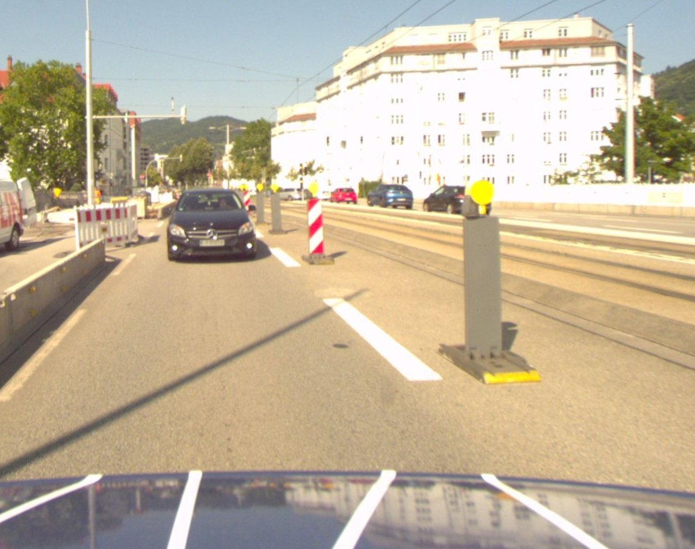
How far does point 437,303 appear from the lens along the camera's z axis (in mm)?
8064

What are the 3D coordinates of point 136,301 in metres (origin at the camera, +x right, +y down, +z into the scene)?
(-3.03, 0.43, 7.84)

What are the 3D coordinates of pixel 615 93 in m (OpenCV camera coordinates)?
(32.74, -23.68, 82.15)

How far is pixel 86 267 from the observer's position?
348 inches

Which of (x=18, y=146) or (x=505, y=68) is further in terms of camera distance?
(x=505, y=68)

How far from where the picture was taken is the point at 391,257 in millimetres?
12051

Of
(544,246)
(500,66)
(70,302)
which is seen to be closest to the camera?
(70,302)

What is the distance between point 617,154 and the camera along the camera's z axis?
69111 mm

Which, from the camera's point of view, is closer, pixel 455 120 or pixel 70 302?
pixel 70 302

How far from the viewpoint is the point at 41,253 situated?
13.4m

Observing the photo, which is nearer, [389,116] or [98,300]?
[98,300]

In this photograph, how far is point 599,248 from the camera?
1342 cm

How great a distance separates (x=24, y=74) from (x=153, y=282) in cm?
5669

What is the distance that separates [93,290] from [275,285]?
2.94 meters

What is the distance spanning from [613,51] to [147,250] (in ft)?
270

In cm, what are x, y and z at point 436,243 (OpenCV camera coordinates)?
(179, -76, 1388)

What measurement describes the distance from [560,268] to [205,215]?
641cm

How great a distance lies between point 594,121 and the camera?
82762mm

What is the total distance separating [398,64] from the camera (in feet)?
260

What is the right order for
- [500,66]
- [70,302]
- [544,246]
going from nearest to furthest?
[70,302] → [544,246] → [500,66]

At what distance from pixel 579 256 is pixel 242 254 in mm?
6031

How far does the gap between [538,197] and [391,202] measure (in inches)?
344

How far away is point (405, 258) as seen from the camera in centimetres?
1170
